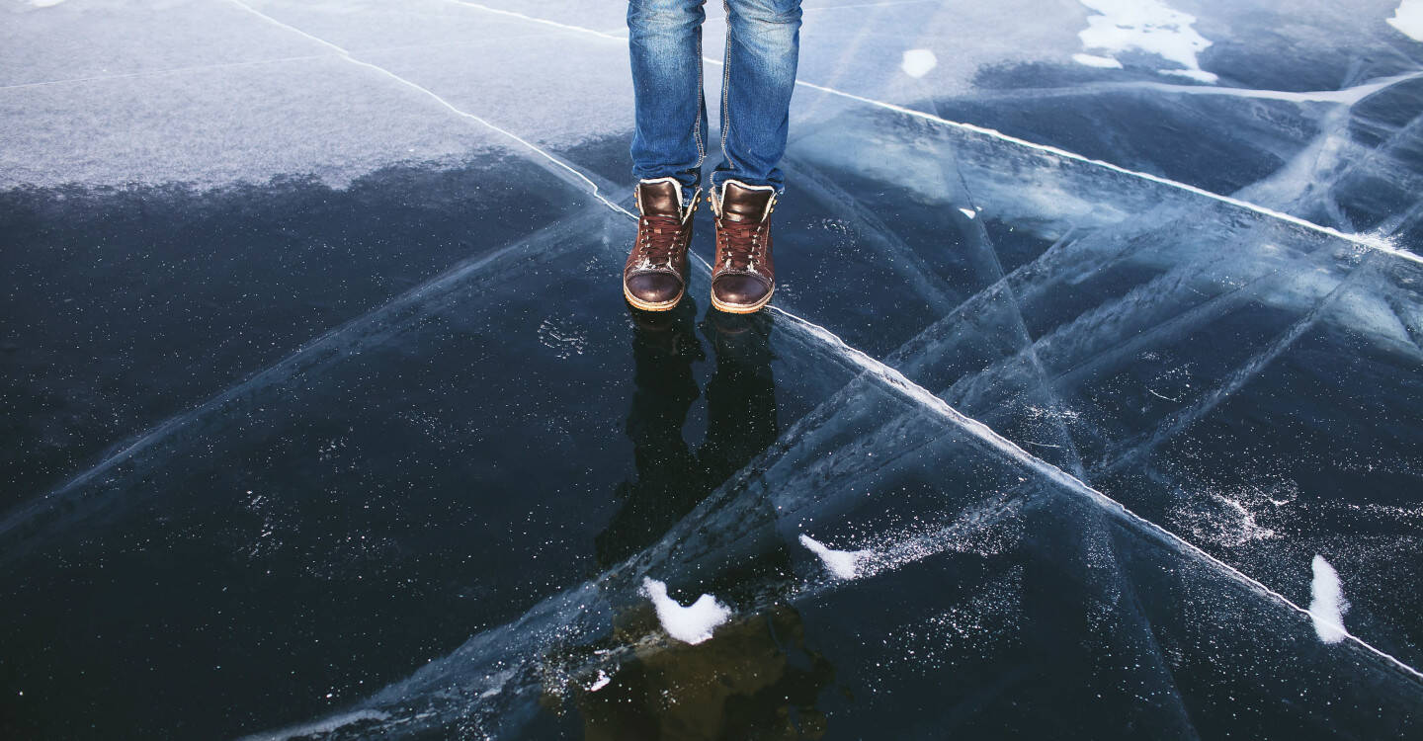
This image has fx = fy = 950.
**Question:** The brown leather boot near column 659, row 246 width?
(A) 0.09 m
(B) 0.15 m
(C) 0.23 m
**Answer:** (A)

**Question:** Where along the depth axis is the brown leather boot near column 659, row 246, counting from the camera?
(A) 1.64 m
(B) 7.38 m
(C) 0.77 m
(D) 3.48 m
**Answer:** (A)

